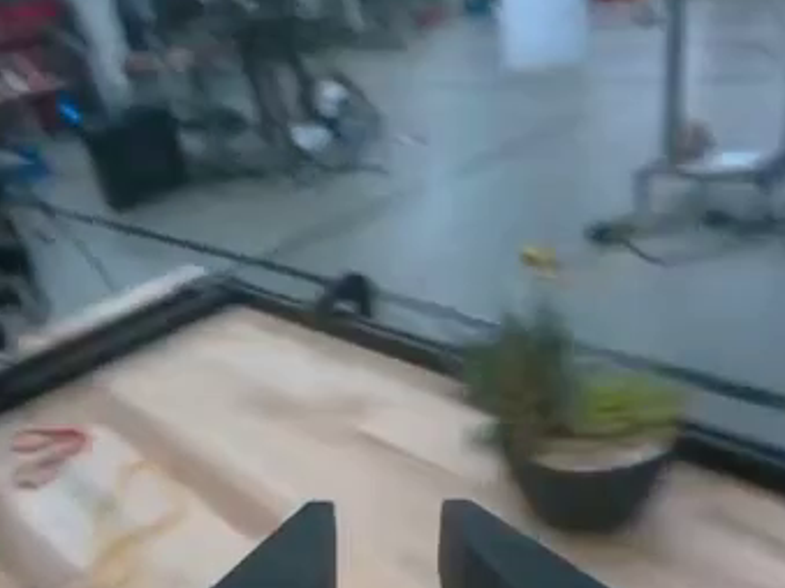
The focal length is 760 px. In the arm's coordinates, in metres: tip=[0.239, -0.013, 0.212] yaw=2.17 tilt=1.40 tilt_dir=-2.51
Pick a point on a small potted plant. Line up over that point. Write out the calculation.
Small potted plant: pixel (584, 415)
Going straight down, the gripper lands: below the image
Gap right in the image ≈ 0.108 m
Gap up in the image ≈ 0.261 m
Image right, in the arm's axes = (cos(yaw), sin(yaw)) = (cos(2.17), sin(2.17)) = (-0.564, 0.826)
Image up, in the arm's axes = (-sin(yaw), cos(yaw)) = (-0.826, -0.564)
Move = gap right * image right + gap up * image up = 0.108 * (-0.564, 0.826) + 0.261 * (-0.826, -0.564) = (-0.276, -0.058) m
New position = tip + move = (0.239, -0.013) + (-0.276, -0.058) = (-0.037, -0.071) m
Distance to move = sqrt((-0.276)^2 + (-0.058)^2) = 0.282 m
Lined up before the move (within 0.02 m)? 0.282 >= 0.02, so no
